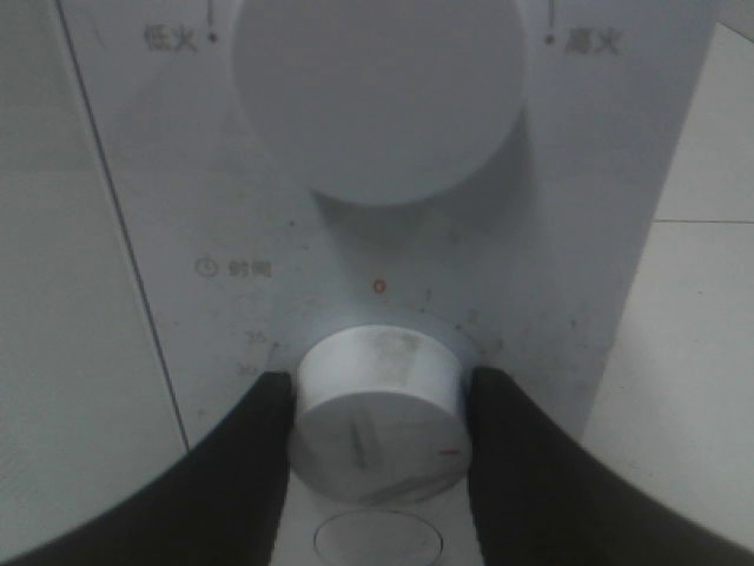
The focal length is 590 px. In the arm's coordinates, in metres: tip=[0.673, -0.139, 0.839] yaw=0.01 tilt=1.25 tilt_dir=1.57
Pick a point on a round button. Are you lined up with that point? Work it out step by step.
Round button: pixel (381, 100)
Going straight down, the gripper lands at: (377, 413)
Offset right in the picture ≈ -0.004 m
Offset up in the picture ≈ -0.004 m
Picture right, in the arm's axes = (cos(yaw), sin(yaw)) = (cos(0.01), sin(0.01)) = (1.000, 0.010)
Picture up, in the arm's axes = (-sin(yaw), cos(yaw)) = (-0.010, 1.000)
Move = offset right × picture right + offset up × picture up = -0.004 × (1.000, 0.010) + (-0.004) × (-0.010, 1.000) = (-0.004, -0.004) m
New position = tip + move = (0.673, -0.139) + (-0.004, -0.004) = (0.669, -0.143) m
Distance to move = √((-0.004)² + (-0.004)²) = 0.006 m
Lined up (within 0.02 m)? 0.006 < 0.02, so yes
